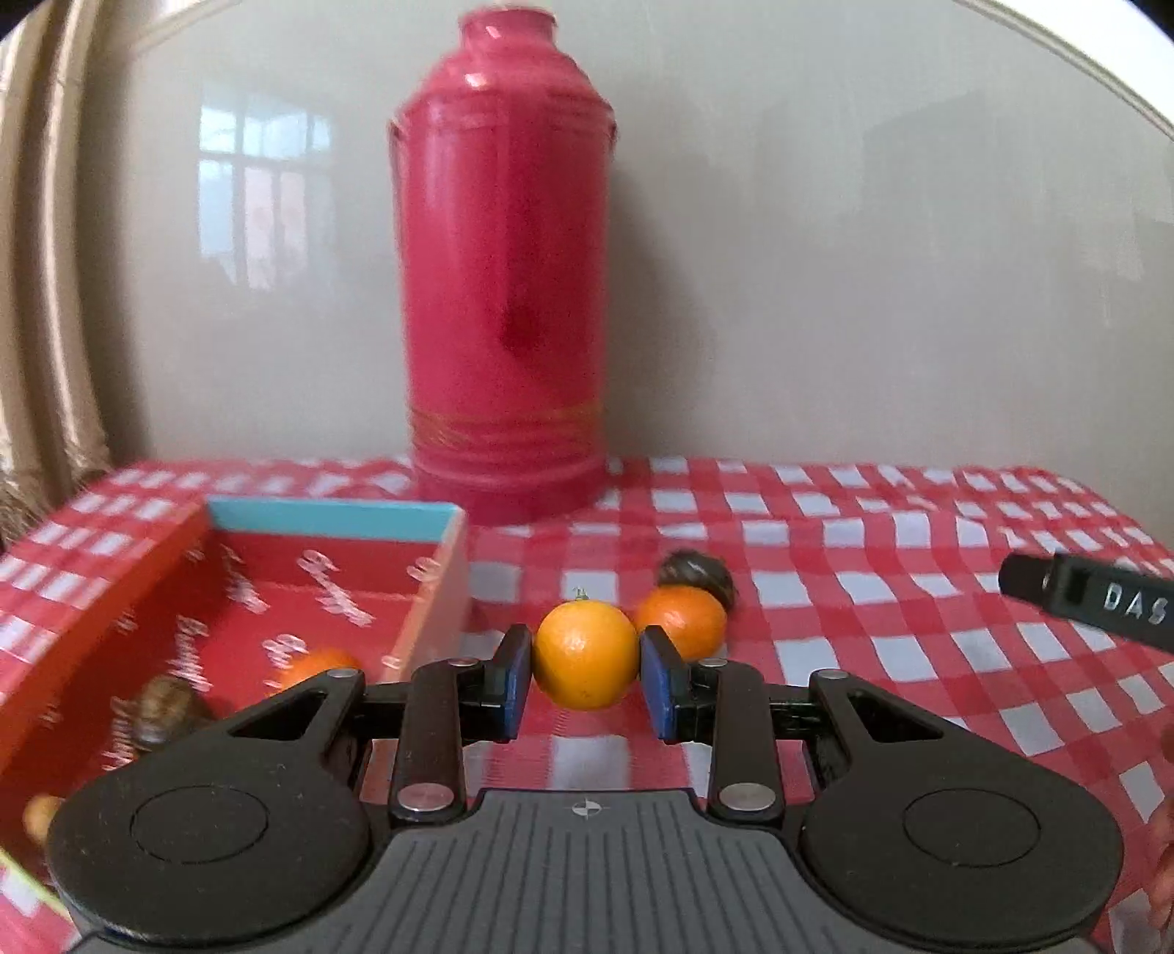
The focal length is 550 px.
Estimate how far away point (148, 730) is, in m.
0.155
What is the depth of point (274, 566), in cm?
28.7
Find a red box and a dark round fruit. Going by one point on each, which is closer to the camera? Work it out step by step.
Red box: at (135, 585), depth ≈ 20.6 cm
Dark round fruit: at (695, 571), depth ≈ 26.4 cm
Depths: 20.6 < 26.4
Answer: red box
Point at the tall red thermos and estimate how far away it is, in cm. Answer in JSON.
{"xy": [507, 294], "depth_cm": 27.7}
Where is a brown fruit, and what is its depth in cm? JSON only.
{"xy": [167, 710], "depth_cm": 16.3}
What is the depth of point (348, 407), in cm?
49.8
